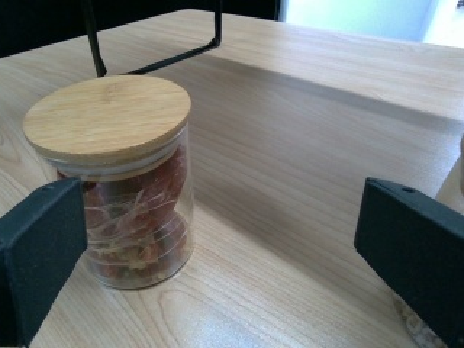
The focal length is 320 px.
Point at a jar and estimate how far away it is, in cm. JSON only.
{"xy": [106, 129], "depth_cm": 11.5}
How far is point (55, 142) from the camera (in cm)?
11.0
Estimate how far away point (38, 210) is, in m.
0.071
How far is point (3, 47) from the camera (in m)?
1.098
